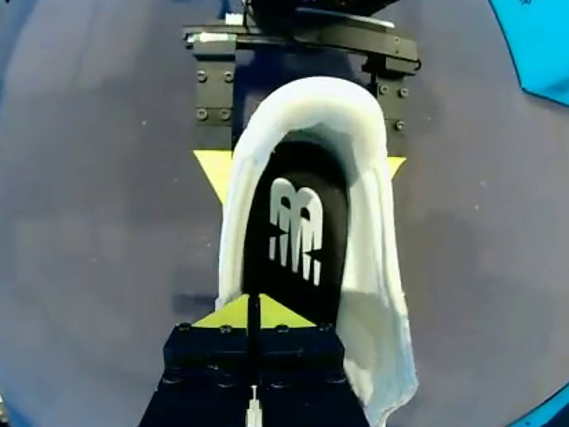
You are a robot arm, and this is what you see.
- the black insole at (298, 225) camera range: 157 millimetres
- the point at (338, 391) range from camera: 68 millimetres
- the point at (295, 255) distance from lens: 157 millimetres
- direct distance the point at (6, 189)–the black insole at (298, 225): 285 millimetres
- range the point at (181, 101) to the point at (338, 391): 207 millimetres
